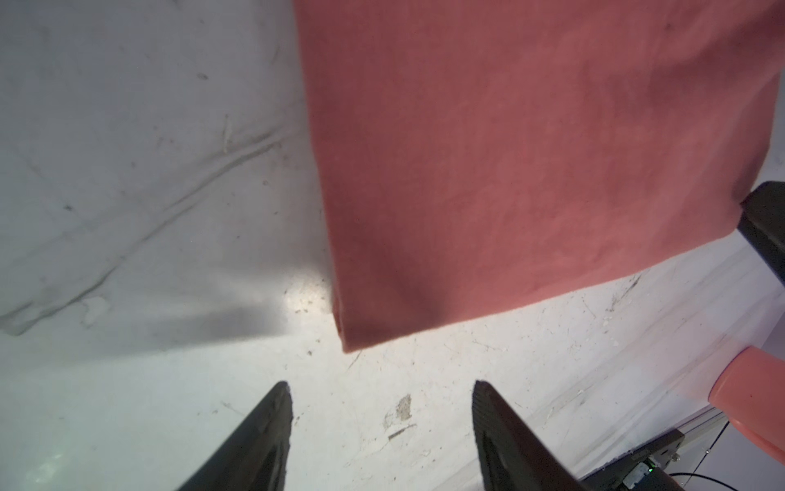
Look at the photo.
**Question:** After a vertical cut through the gripper's center, which piece, right or left, should I keep to hold on to the marble at column 164, row 256?
**Answer:** left

**Question:** Were the marble at column 164, row 256 exchanged with an item placed at the very middle of the picture, in which direction, left or right, would the marble at column 164, row 256 be carried?
**Answer:** right

